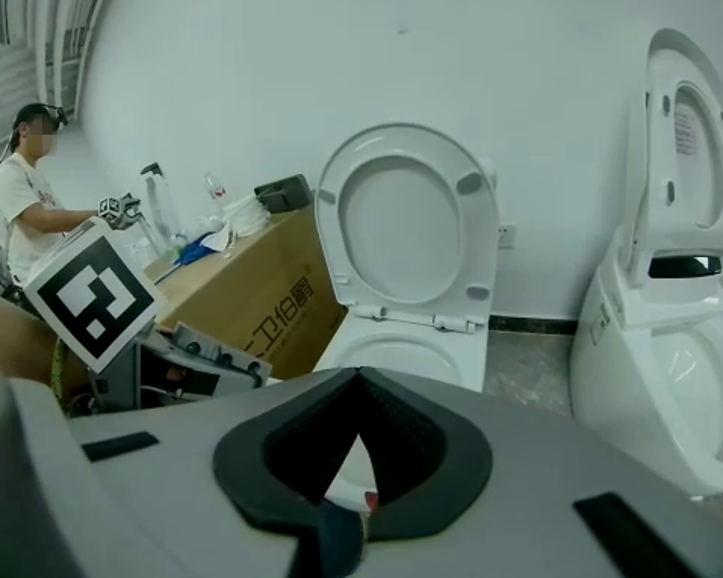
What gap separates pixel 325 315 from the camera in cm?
86.0

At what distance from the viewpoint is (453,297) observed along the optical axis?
1.453ft

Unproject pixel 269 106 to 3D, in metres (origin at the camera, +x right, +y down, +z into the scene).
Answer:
(-0.319, -0.615, 0.605)

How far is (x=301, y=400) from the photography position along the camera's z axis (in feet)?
0.264

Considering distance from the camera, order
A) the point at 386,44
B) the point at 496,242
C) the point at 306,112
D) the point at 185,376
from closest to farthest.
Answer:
the point at 185,376, the point at 496,242, the point at 386,44, the point at 306,112

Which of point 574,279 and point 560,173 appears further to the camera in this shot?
point 574,279

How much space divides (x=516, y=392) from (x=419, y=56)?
106.5 cm

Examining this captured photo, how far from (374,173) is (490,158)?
1.208ft

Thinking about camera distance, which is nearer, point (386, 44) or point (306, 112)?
point (386, 44)

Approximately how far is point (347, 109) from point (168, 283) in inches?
28.21

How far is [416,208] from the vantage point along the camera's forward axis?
38.6 cm

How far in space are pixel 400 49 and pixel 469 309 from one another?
65.1cm

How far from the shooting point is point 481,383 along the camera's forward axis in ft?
1.327

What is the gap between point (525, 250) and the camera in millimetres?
625

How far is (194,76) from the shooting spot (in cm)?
58.9

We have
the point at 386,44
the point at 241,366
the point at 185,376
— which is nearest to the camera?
the point at 185,376

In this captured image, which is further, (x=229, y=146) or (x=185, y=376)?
(x=229, y=146)

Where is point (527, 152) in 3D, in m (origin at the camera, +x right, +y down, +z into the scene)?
(0.431, -0.338, 0.446)

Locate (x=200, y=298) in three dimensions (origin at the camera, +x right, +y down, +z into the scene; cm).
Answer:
(-34.3, 2.9, 43.4)

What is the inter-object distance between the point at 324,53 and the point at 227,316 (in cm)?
76.0

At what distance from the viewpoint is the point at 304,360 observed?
76.9 centimetres

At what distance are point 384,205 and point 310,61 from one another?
540 mm

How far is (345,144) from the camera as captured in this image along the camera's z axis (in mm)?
360
